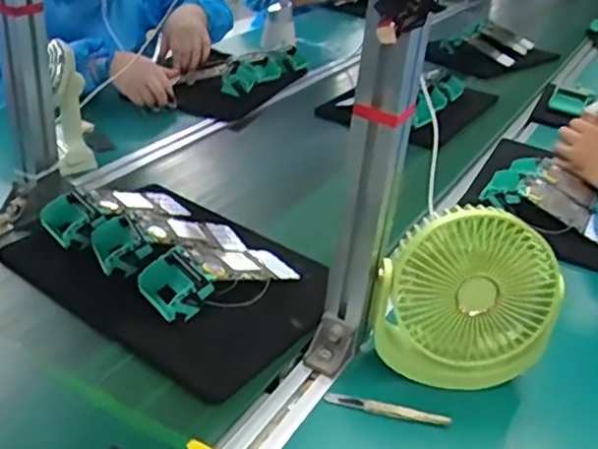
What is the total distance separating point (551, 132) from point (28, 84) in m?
0.88

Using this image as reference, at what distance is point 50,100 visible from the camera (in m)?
0.80

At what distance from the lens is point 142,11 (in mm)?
1408

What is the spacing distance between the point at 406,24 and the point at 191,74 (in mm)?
878

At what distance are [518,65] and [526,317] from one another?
3.726 ft

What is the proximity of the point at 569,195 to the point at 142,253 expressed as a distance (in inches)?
24.08

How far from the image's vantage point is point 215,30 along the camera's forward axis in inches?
55.93

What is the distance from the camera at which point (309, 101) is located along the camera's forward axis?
4.037 ft

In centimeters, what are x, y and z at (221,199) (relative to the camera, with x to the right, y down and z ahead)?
(-16.4, -5.3, 138.6)

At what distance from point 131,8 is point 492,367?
1.11m

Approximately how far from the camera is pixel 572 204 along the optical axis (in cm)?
93.5

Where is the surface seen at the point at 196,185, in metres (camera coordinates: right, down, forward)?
(-0.216, -0.082, 1.366)

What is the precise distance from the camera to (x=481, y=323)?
632 mm

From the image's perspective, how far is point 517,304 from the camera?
605 mm

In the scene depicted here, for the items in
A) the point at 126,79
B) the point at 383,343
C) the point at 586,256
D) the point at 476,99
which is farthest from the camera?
the point at 476,99

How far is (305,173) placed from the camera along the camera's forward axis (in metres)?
1.31

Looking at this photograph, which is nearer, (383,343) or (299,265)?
(383,343)

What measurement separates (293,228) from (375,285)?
563 mm

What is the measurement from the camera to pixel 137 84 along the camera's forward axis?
1165 mm

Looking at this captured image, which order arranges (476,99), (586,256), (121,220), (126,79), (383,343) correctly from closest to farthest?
(383,343) < (121,220) < (586,256) < (126,79) < (476,99)

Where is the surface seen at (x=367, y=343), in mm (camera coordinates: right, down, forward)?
(70, 122, 674)

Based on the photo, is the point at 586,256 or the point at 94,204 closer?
the point at 94,204

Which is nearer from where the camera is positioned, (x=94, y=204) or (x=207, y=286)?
(x=207, y=286)
